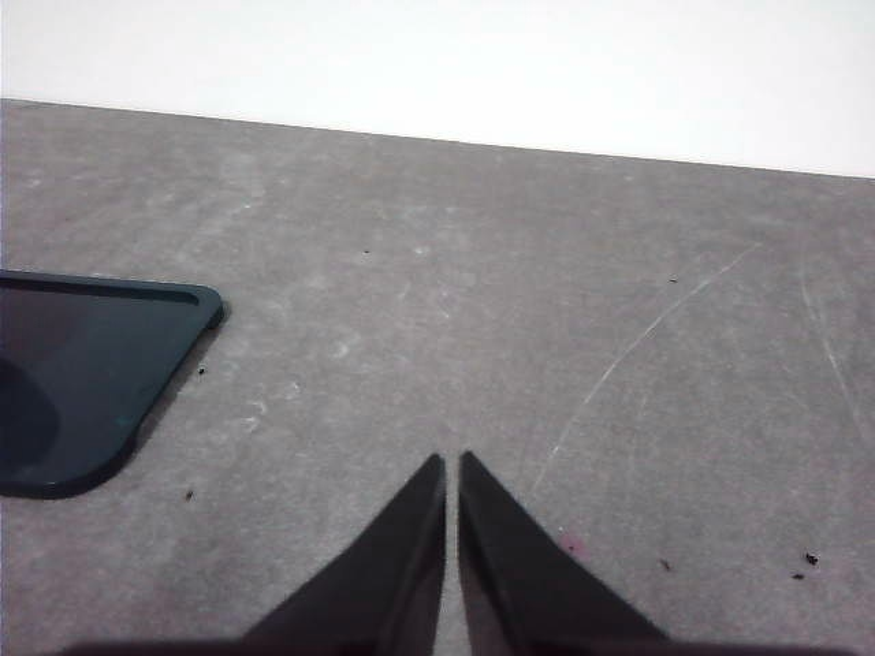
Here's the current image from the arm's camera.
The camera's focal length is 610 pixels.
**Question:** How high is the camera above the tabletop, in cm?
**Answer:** The camera is at 20.6 cm.

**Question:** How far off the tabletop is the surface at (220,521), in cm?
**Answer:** Its height is 0.0 cm.

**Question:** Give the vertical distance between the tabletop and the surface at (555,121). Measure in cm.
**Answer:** It's 3.2 cm up.

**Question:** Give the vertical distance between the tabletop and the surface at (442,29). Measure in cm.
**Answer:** Its height is 10.9 cm.

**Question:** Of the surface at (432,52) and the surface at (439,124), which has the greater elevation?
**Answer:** It's the surface at (432,52).

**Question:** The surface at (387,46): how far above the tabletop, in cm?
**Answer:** It's 9.0 cm up.

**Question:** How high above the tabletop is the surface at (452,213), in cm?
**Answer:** It's 0.0 cm up.

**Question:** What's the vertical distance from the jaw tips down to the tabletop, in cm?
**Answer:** The tips are 11.3 cm up.

